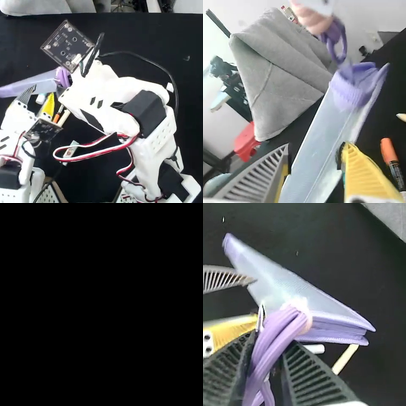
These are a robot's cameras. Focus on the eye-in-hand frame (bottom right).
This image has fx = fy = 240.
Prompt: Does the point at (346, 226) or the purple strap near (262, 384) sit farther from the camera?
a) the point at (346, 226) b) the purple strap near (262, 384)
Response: a) the point at (346, 226)

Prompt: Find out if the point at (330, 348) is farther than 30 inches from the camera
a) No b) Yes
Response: a) No

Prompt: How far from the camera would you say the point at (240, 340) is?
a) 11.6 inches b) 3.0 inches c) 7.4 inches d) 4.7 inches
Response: d) 4.7 inches

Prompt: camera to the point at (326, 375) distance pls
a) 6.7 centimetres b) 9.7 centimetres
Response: b) 9.7 centimetres

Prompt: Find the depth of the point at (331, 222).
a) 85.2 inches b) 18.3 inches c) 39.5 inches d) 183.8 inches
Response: b) 18.3 inches

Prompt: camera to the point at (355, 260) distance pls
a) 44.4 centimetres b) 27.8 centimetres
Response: a) 44.4 centimetres

